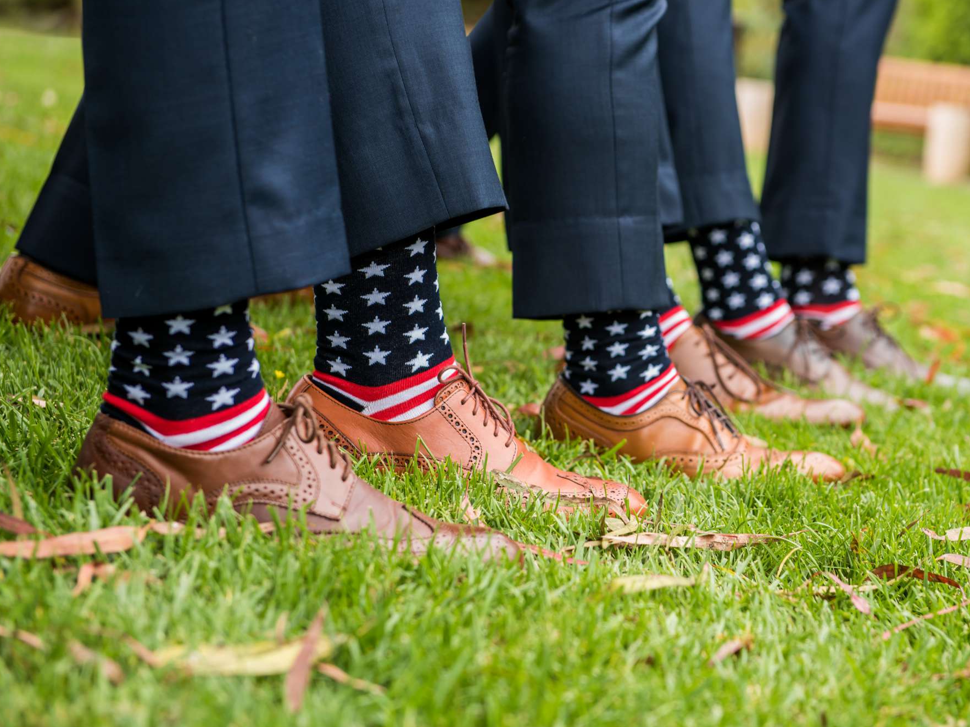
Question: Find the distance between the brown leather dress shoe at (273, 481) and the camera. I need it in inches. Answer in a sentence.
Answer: From the lens, the brown leather dress shoe at (273, 481) is about 34.7 inches away.

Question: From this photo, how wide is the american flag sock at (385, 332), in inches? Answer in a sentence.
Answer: Width-wise, the american flag sock at (385, 332) comes in at 3.7 inches.

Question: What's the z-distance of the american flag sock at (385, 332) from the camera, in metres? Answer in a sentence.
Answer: In camera coordinates, the american flag sock at (385, 332) has a depth of 0.982 metres.

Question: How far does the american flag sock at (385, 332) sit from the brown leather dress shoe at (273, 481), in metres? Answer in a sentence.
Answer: The vector from the brown leather dress shoe at (273, 481) to the american flag sock at (385, 332) has a length of 0.146 metres.

